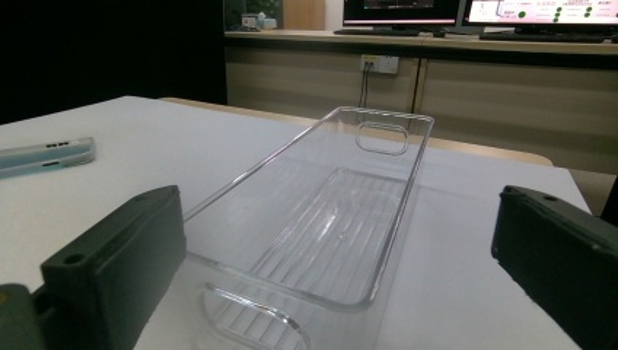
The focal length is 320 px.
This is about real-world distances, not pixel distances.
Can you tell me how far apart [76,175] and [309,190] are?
0.269m

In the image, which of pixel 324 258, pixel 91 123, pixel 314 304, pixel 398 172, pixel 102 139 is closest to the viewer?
pixel 314 304

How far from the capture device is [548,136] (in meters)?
1.321

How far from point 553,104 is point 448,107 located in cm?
39.0

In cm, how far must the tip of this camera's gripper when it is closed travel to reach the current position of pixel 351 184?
22.7

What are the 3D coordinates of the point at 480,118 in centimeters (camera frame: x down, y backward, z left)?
(-24.6, -139.9, -76.2)

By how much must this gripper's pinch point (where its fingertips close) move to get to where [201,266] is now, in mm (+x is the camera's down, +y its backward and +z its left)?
(31, -18, 53)

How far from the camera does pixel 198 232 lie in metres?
0.171

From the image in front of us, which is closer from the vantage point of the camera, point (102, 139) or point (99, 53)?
point (102, 139)

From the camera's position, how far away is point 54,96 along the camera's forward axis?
0.902 m

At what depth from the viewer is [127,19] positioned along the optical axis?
1.071 metres

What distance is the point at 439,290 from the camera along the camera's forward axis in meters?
0.210

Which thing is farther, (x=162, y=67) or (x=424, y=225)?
(x=162, y=67)

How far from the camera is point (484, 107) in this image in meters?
1.372

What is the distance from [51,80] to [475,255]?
3.665 ft

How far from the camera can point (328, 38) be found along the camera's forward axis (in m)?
1.277

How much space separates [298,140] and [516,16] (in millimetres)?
1649

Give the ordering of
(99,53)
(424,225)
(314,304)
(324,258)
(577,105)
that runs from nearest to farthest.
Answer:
(314,304), (324,258), (424,225), (99,53), (577,105)

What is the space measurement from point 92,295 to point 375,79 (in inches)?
61.14

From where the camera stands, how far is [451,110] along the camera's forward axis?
143.3cm

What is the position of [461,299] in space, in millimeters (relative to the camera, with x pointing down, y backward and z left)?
(81, -204, -99)

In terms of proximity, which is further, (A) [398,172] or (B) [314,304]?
(A) [398,172]

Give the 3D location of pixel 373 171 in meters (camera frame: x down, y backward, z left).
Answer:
(-0.003, -0.352, -0.073)

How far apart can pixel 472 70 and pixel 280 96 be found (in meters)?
0.938

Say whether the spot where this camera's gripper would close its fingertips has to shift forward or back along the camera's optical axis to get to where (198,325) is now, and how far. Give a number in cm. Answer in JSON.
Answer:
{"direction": "forward", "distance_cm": 6.0}

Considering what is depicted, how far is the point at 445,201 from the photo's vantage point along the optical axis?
0.307m

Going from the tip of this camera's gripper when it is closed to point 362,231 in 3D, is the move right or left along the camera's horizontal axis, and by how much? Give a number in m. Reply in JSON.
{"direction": "right", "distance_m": 0.036}
